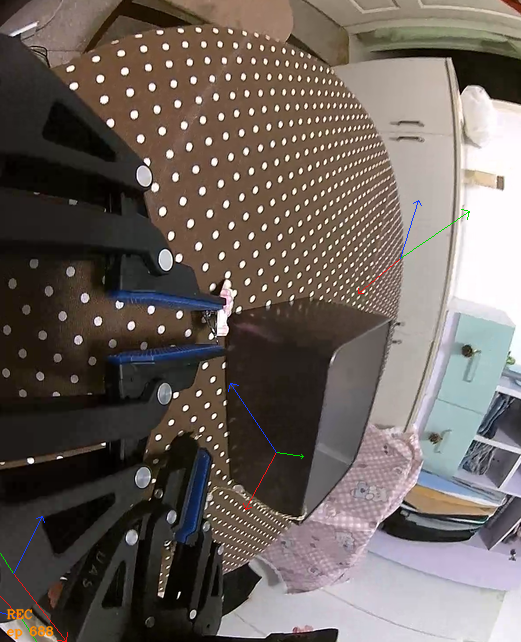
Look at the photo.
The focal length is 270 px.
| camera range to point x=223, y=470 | 18 centimetres |
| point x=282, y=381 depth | 13 centimetres |
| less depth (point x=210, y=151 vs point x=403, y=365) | point x=210, y=151 |
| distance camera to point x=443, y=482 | 86 centimetres |
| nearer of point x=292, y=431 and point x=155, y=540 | point x=155, y=540 |
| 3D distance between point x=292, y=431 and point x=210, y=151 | 15 centimetres |
